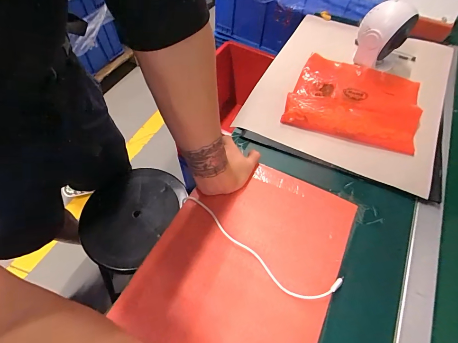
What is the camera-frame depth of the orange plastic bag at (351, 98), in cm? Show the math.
Edge pixels: (288, 93), (417, 129)
Actual size across the line of sight ≈ 28.5 cm
Size in pixels = sqrt((417 - 288)^2 + (129 - 93)^2) = 134 px
Focal length ≈ 270 px
Depth = focal length * actual size / size in pixels = 270 * 28.5 / 134 = 57.4 cm
